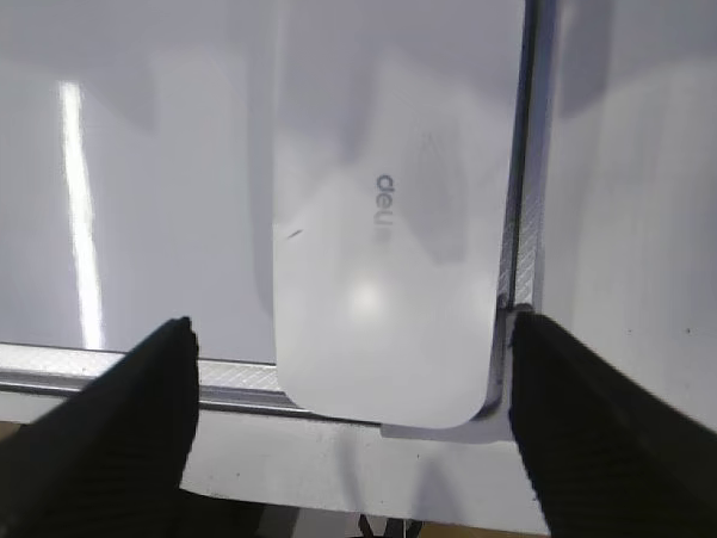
Please report the distance between the lens and the blackboard seen at column 129, row 144.
Answer:
Maybe 20.1 cm.
Euclidean distance, fingertips → the eraser seen at column 390, row 193?
Answer:
It measures 4.9 cm.
What lateral and vertical jog brings the TCP onto the line toward the blackboard seen at column 129, row 144?
Answer:
7.4 cm to the left and 1.7 cm up.
